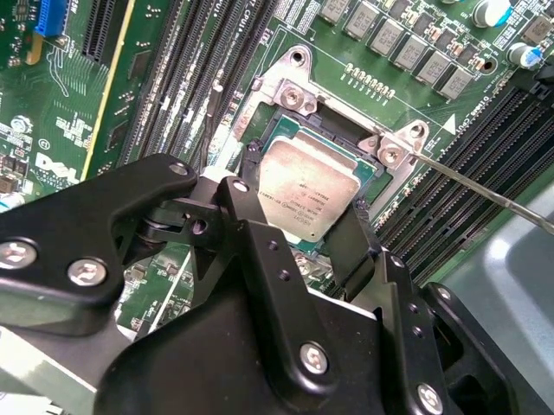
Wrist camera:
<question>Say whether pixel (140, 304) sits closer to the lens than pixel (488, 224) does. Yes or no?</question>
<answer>no</answer>
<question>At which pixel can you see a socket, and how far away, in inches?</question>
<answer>(286, 98), 5.1 inches</answer>
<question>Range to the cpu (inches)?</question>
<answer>about 5.8 inches</answer>
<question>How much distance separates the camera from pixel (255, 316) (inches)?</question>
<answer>about 2.8 inches</answer>
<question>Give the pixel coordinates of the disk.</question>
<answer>not in the image</answer>
